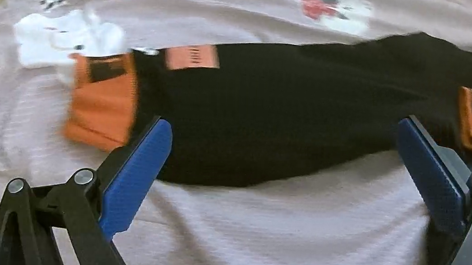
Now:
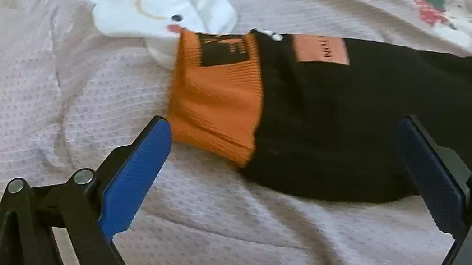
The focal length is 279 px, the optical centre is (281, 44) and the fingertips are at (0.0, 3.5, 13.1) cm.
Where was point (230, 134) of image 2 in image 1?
[109, 133]
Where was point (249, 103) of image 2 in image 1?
[124, 108]
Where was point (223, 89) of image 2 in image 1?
[104, 98]
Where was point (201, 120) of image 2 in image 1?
[89, 124]
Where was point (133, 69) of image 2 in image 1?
[46, 91]
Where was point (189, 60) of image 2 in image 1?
[81, 79]
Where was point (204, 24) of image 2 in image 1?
[99, 49]
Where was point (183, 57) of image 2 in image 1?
[77, 77]
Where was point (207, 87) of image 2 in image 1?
[93, 98]
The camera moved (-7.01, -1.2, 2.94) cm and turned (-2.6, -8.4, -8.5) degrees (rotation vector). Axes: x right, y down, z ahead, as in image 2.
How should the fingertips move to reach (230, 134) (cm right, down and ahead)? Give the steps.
Same point in image 1: (109, 133)
Lens distortion: too large to triangulate
Depth by eye ≈ 13.7 cm
Right of the camera ≈ -2.6 cm
Down from the camera ≈ 4.7 cm
From the fingertips = (right, down, depth) − fingertips = (-2.6, 4.7, 13.7) − (0.0, 3.5, 13.1) = (-2.6, 1.2, 0.6) cm
Between the fingers? maybe
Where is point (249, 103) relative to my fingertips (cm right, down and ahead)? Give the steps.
Same point in image 1: (124, 108)
Lens distortion: too large to triangulate
Depth by eye ≈ 15.4 cm
Right of the camera ≈ -1.9 cm
Down from the camera ≈ 3.4 cm
From the fingertips = (right, down, depth) − fingertips = (-1.9, 3.4, 15.4) − (0.0, 3.5, 13.1) = (-1.9, -0.1, 2.3) cm
Between the fingers? no
